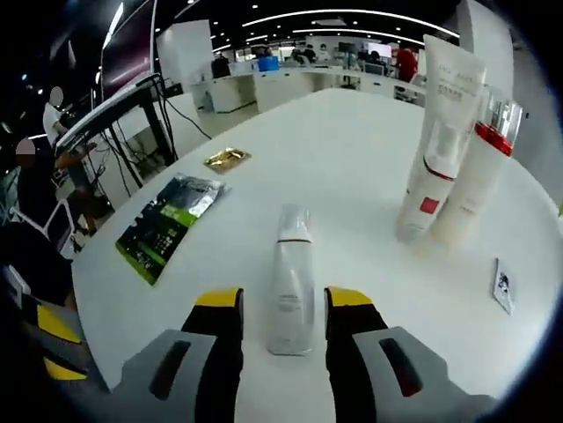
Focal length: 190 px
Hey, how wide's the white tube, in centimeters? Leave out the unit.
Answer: 2.8
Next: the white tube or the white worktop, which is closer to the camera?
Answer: white tube
